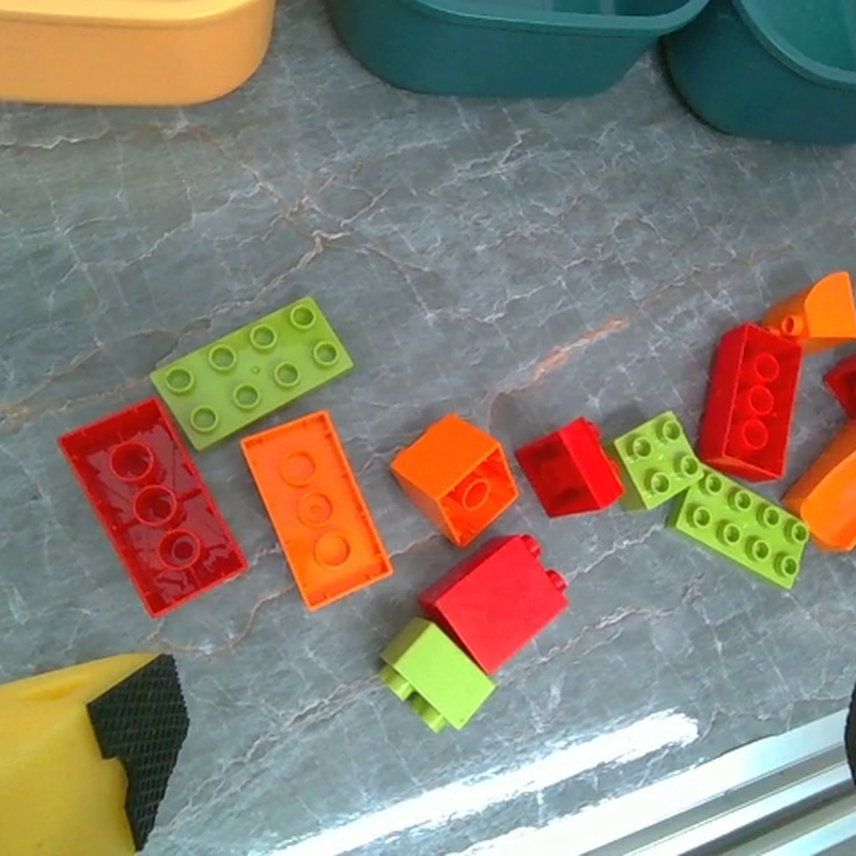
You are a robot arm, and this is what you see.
- the orange lego near (298,468) width estimate: 3.1cm
- the orange lego near (298,468) longest dimension: 6.4cm
- the red lego near (129,459) longest visible dimension: 6.3cm
- sensor-to-red lego near (129,459) distance: 22.4cm
